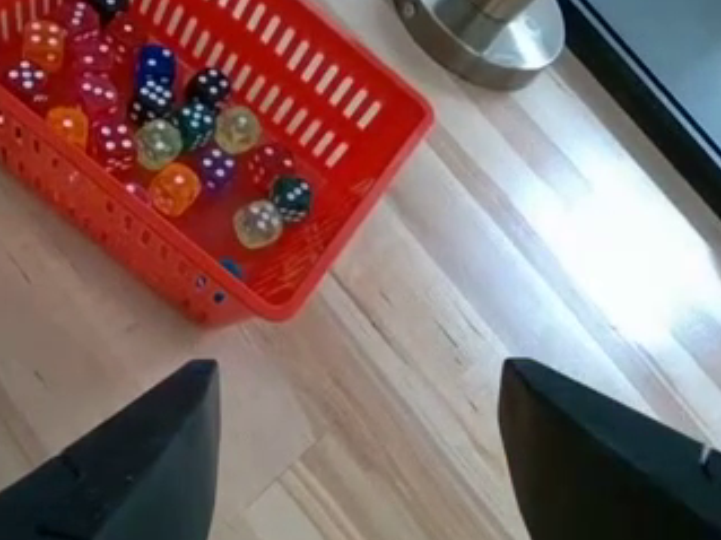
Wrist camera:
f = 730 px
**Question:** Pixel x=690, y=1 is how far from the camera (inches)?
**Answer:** Approx. 91.3 in

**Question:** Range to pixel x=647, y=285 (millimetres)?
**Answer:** Approx. 377 mm

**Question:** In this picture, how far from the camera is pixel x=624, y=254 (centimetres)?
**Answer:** Approx. 38.0 cm

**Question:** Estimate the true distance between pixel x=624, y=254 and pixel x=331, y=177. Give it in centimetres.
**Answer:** Approx. 16.9 cm

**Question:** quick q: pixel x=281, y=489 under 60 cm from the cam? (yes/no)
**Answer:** Yes

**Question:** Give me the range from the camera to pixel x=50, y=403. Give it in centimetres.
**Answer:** Approx. 22.1 cm

